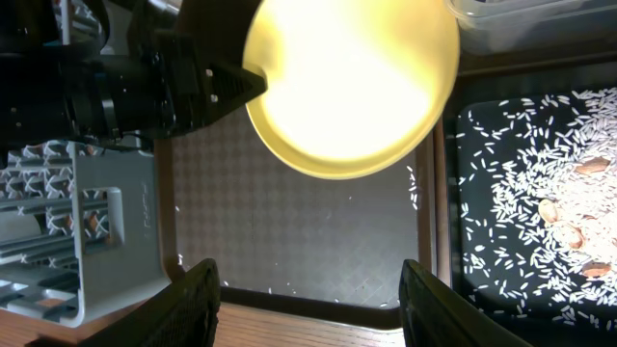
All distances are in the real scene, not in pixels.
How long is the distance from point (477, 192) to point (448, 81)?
93mm

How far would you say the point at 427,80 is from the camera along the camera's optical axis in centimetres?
22.2

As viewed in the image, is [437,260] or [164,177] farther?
[164,177]

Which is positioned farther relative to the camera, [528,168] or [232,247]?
[232,247]

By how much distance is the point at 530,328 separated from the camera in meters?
0.233

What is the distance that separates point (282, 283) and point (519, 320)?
0.664 ft

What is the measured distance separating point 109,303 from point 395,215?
29.9 centimetres

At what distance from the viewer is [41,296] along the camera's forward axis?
14.31 inches

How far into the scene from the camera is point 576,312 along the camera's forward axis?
221 mm

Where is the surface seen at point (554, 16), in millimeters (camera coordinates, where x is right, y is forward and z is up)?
(172, 214, 107)

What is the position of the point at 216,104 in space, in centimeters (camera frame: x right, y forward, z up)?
(-7.0, 24.3, 5.2)

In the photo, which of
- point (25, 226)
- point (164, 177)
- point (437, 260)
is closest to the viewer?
point (437, 260)

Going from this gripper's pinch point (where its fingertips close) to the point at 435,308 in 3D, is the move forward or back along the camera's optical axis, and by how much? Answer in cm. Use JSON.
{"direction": "back", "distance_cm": 2.2}

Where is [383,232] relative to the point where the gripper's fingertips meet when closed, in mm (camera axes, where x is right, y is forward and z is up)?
(68, 179, -19)

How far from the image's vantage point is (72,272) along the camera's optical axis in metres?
0.429

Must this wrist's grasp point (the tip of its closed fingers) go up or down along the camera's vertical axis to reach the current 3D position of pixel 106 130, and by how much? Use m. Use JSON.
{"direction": "up", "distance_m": 0.063}

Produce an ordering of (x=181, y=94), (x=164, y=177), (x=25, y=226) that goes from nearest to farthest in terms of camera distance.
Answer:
1. (x=181, y=94)
2. (x=164, y=177)
3. (x=25, y=226)

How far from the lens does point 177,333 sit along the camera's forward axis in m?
0.077

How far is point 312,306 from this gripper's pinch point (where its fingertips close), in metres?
0.229

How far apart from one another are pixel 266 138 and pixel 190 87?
85 mm

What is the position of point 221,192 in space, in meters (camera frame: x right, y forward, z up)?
(-0.093, 0.344, -0.022)

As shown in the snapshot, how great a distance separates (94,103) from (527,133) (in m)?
0.303

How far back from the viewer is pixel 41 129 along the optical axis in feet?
0.634

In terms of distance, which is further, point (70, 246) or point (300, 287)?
point (70, 246)

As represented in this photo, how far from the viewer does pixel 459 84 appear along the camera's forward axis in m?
0.246

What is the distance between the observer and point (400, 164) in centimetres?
26.6

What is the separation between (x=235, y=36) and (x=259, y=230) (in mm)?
206
